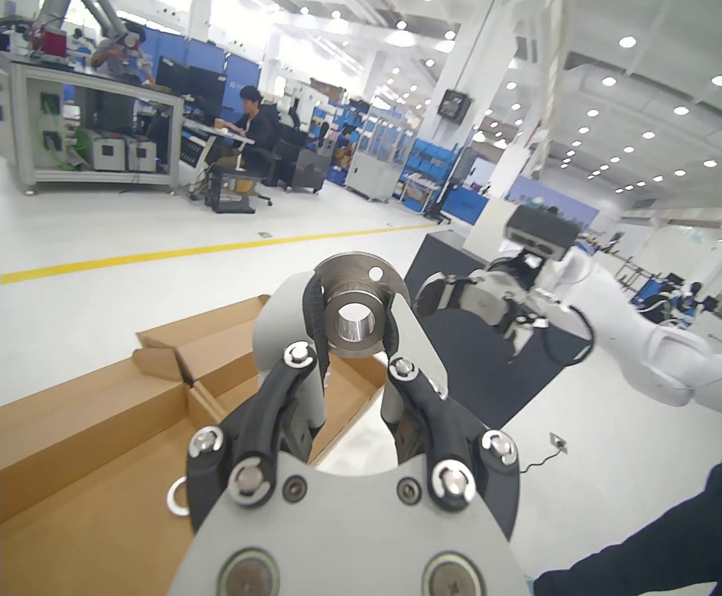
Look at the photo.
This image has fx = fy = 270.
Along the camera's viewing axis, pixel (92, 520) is 0.28 m out.
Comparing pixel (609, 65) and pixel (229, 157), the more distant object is pixel (609, 65).
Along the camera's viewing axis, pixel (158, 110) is 2.64 m out.
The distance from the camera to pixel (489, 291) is 0.33 m.
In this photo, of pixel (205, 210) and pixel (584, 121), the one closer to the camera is pixel (205, 210).
